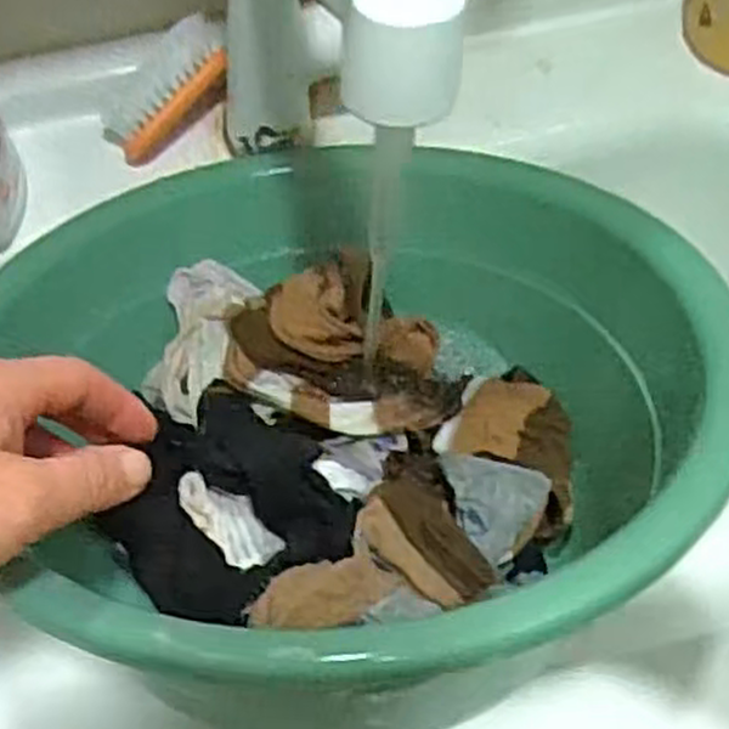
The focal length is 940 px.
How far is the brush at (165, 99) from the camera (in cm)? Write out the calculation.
Edge pixels: (222, 24), (122, 153)
Actual size across the line of sight ≈ 10.1 cm
Apparent size = √((222 - 122)² + (153 - 24)²) = 163 px
Distance from the camera = focal length · actual size / apparent size = 940 · 10.1 / 163 = 58.2 cm
